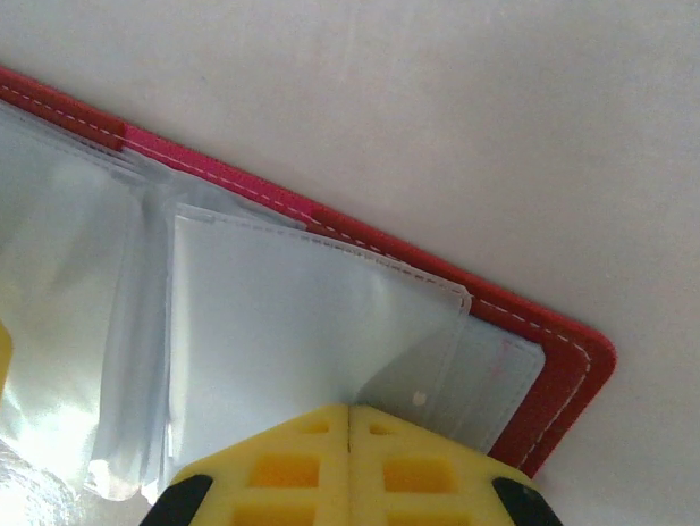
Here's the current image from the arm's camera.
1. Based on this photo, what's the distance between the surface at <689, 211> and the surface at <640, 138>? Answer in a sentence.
The vector from the surface at <689, 211> to the surface at <640, 138> has a length of 0.014m.
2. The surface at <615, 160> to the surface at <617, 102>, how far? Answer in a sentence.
The straight-line distance between the surface at <615, 160> and the surface at <617, 102> is 0.008m.
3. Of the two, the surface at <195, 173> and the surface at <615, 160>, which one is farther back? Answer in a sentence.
Between the surface at <195, 173> and the surface at <615, 160>, the object deeper in the scene is the surface at <195, 173>.
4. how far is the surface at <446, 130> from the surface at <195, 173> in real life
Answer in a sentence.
As the crow flies, the surface at <195, 173> to the surface at <446, 130> is 0.051m.
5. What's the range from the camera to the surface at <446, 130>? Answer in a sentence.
The range from the camera to the surface at <446, 130> is 0.074m.
